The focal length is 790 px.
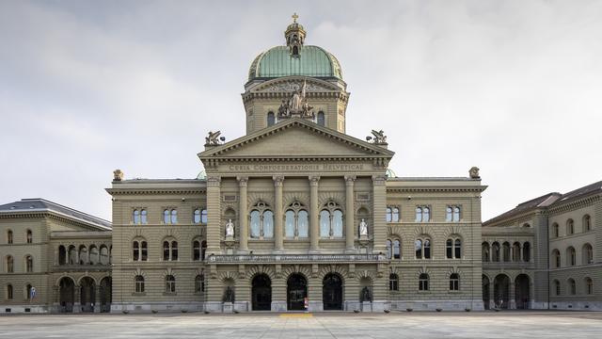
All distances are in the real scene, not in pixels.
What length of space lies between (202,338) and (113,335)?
6198 millimetres

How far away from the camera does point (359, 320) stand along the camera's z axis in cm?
6669

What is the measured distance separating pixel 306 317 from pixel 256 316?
18.1ft

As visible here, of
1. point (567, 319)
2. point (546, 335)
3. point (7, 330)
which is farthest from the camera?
point (567, 319)

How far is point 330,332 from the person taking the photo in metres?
49.2

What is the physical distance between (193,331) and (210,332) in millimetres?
1791

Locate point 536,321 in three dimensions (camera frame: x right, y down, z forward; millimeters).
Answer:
(18719, 12068, 62594)

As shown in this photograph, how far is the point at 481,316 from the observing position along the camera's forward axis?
73.9 metres

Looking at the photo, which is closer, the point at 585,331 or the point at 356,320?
the point at 585,331

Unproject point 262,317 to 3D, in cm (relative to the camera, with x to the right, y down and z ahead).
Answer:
(-359, 1396, 7425)

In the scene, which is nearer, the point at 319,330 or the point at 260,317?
the point at 319,330

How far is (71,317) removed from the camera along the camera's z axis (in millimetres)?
79500

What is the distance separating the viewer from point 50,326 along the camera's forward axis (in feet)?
195

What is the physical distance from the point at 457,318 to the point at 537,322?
32.7 ft

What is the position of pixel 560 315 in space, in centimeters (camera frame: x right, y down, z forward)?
(2495, 1409, 7588)

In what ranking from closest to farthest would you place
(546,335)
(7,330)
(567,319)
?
(546,335) → (7,330) → (567,319)

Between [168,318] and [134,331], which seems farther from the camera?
[168,318]

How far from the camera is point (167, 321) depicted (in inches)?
2611

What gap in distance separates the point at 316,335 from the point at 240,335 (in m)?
4.51

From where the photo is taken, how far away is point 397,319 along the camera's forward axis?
6900 cm

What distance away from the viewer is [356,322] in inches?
2489

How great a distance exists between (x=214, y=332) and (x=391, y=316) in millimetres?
30710

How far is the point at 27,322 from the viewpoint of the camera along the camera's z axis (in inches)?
2650
